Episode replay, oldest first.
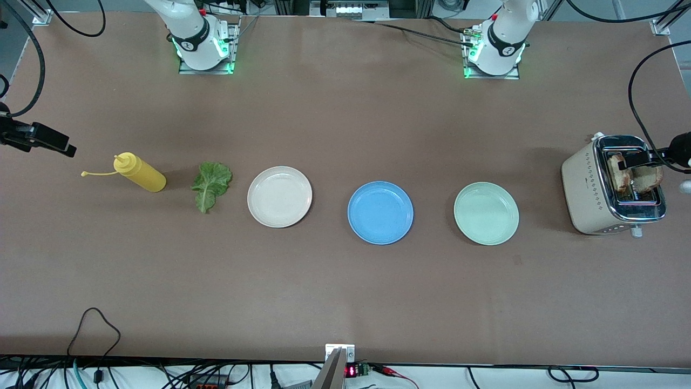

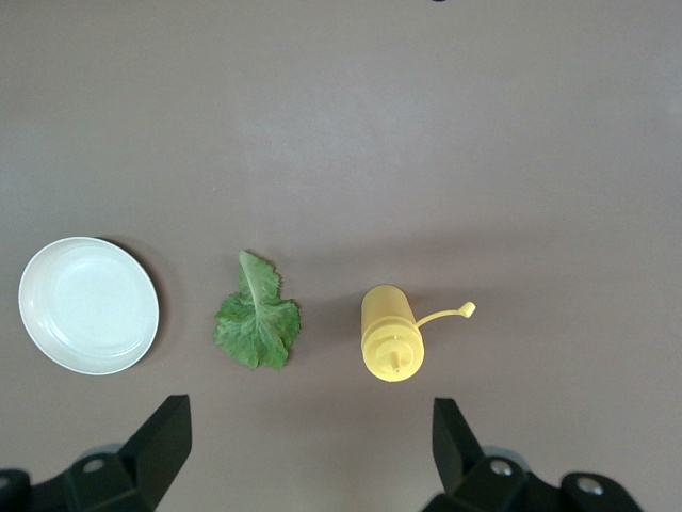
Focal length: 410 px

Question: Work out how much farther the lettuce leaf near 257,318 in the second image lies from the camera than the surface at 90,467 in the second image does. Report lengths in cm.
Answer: About 46.3 cm further away.

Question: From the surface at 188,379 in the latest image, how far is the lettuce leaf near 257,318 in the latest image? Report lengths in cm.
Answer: roughly 15.3 cm

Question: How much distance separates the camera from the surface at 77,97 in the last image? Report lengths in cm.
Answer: It's about 54.4 cm away.

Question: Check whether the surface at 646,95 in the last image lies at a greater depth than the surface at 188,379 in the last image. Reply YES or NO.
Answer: NO.

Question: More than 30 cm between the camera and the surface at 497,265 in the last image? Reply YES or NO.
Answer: YES.

